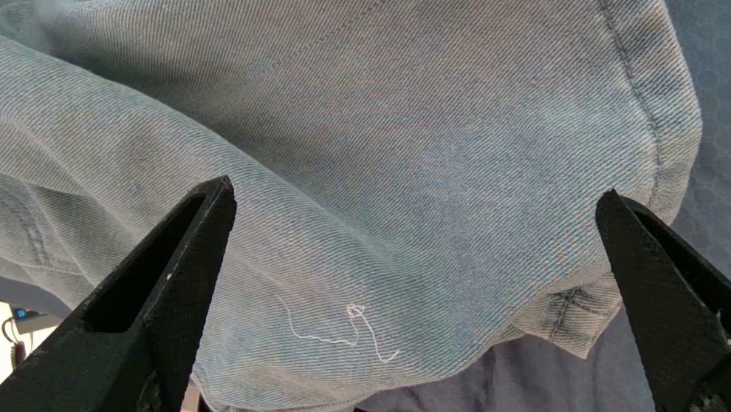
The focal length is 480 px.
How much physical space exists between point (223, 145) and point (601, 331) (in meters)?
0.165

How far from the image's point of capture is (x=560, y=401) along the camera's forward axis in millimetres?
223

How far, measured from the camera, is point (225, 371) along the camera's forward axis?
22.8 cm

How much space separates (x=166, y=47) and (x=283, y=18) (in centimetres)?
5.3

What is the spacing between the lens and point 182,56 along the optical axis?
0.658 feet

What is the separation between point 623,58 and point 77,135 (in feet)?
0.653

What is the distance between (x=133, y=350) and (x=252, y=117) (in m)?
0.154

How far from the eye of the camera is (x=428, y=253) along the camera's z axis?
0.189 metres

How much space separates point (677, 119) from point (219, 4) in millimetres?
166

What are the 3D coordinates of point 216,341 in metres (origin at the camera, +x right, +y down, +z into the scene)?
(-0.073, 0.066, 0.232)

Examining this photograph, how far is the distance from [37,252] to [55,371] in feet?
0.741

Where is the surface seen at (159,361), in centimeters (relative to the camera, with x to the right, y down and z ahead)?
(-3.5, 2.6, 7.9)

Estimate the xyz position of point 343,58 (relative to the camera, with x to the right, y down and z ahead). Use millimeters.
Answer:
(-9, -58, 188)

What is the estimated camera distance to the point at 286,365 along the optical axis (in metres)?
0.207

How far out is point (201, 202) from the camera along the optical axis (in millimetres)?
103

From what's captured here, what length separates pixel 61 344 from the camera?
0.228 ft

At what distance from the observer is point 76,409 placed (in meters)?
0.061

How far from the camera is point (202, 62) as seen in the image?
0.661ft
